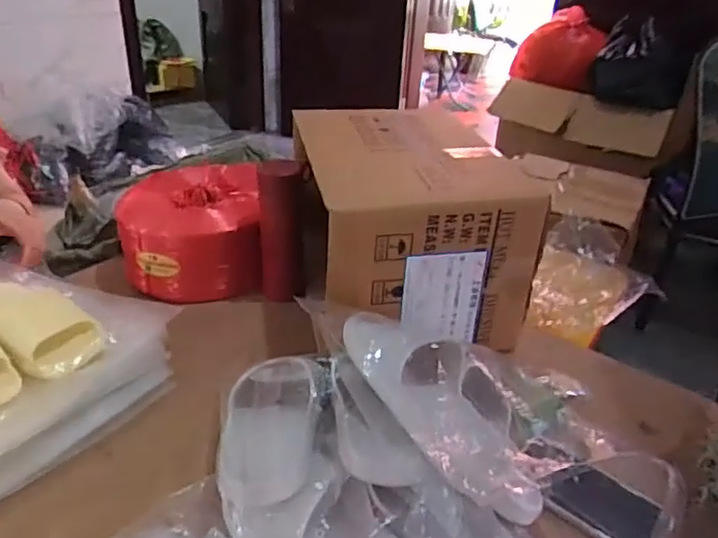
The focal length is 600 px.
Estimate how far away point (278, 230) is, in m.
0.88
